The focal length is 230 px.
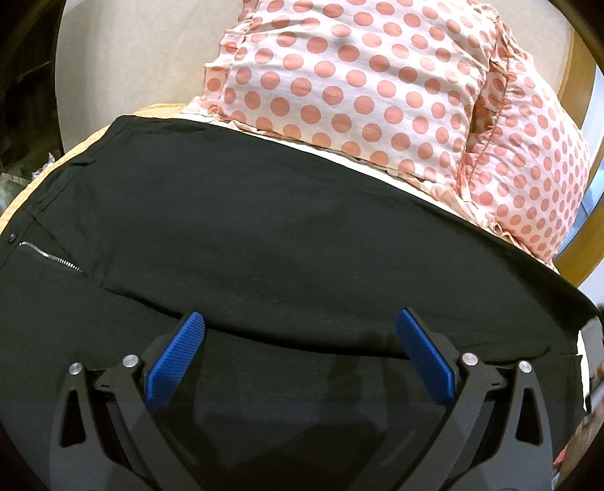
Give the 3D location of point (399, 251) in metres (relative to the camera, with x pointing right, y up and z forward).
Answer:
(0.078, -0.004, 0.174)

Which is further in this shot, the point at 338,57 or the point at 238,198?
the point at 338,57

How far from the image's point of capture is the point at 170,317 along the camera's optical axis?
11.1cm

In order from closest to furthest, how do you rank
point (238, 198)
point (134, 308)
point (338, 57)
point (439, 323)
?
1. point (134, 308)
2. point (439, 323)
3. point (238, 198)
4. point (338, 57)

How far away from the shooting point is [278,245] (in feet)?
0.474

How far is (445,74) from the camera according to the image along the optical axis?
229mm

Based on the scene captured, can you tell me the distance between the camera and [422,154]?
0.982ft

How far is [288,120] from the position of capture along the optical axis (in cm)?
29.9

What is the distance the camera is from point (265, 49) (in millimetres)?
240

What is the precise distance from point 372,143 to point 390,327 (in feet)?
0.877

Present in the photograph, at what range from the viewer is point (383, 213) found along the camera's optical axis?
0.214 m

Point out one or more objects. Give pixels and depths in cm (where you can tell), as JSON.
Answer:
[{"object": "silver zipper", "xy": [68, 264]}, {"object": "pink polka-dot pillow", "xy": [378, 76], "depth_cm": 24.9}]

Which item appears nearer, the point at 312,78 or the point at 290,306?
the point at 290,306

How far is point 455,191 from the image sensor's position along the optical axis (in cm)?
31.6

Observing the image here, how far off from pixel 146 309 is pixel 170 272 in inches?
1.06

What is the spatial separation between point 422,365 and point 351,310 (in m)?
0.059

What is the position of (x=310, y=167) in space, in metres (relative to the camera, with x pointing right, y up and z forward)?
(0.010, 0.087, 0.248)
